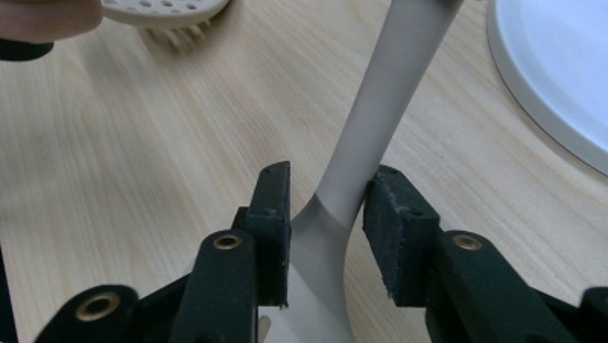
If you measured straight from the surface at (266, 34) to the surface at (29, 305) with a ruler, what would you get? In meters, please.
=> 0.199
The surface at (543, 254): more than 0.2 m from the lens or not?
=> no
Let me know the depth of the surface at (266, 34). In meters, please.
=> 0.211
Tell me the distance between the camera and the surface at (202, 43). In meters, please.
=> 0.216
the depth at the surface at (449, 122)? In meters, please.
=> 0.168
